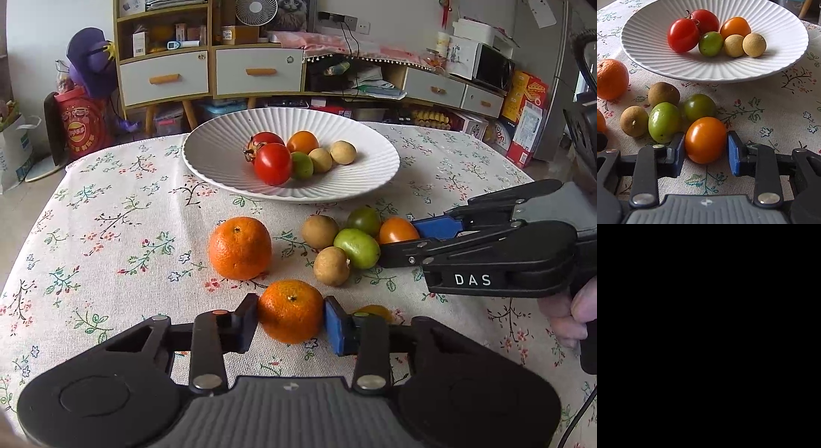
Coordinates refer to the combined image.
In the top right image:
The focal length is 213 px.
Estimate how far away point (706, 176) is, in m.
0.14
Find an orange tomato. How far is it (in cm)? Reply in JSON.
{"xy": [705, 140], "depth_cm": 12.5}
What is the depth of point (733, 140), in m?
0.11
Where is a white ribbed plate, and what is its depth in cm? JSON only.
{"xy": [787, 65], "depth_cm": 16.4}
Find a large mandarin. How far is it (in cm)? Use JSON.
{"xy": [608, 79], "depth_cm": 17.9}
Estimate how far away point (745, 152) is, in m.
0.10
